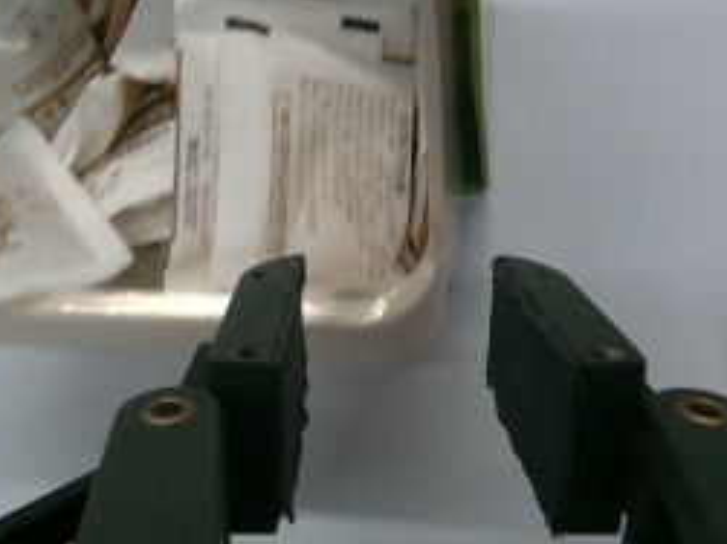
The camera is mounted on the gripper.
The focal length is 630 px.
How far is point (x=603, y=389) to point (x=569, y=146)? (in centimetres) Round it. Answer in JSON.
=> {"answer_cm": 16}
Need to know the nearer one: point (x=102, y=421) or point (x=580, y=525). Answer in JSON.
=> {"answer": "point (x=580, y=525)"}
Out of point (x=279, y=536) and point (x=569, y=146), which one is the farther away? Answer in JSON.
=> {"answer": "point (x=569, y=146)"}
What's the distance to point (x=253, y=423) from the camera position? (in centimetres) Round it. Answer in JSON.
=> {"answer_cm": 7}
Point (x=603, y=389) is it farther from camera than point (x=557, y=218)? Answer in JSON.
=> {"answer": false}
